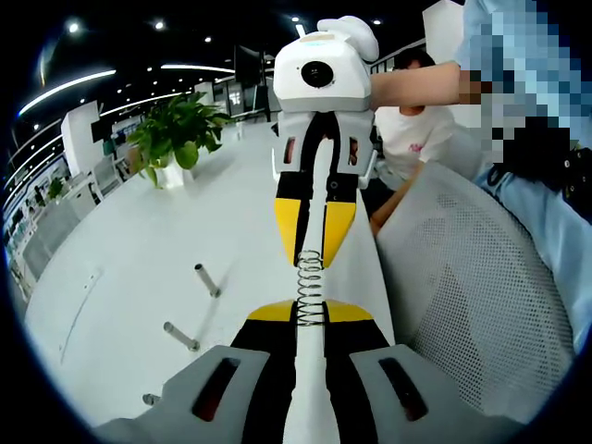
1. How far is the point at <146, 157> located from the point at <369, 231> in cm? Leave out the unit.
68.2
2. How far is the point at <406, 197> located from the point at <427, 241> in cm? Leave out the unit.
8.4
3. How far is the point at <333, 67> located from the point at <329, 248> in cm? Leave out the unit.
12.6
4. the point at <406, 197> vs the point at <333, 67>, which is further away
point at <406, 197>
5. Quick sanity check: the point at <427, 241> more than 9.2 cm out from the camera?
Yes
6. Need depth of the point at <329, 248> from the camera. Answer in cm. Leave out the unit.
13.1
